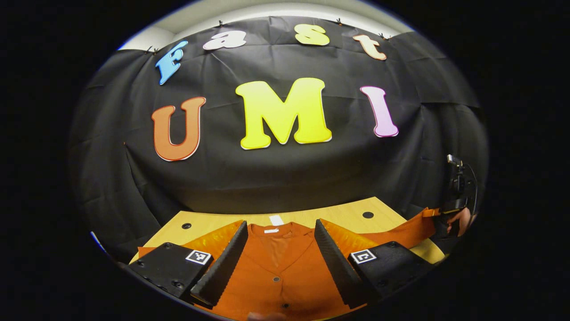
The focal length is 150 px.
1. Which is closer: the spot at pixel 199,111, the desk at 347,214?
The spot at pixel 199,111
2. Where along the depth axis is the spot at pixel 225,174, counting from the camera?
~55.0 centimeters
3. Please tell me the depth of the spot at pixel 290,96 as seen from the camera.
~50.6 centimeters
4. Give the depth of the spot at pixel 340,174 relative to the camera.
~58.8 centimeters
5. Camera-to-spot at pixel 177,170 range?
~52.5 centimeters
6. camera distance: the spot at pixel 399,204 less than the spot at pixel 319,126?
No
